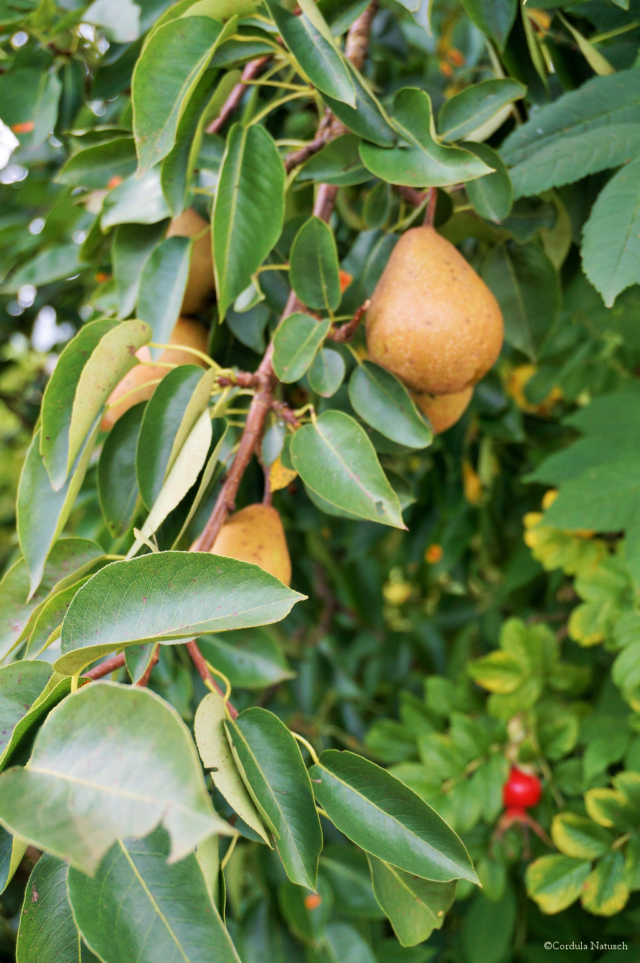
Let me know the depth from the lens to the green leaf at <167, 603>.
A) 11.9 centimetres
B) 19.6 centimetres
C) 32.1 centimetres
C)
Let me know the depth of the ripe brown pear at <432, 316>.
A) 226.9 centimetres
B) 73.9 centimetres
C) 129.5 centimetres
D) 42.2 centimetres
D)
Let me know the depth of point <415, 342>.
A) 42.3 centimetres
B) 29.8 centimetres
A)
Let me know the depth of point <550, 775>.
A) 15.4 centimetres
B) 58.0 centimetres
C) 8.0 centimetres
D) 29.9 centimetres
B)
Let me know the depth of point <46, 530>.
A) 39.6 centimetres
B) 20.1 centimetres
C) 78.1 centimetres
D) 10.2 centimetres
A)
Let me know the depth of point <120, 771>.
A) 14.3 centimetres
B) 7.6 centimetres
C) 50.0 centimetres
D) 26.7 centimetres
D)
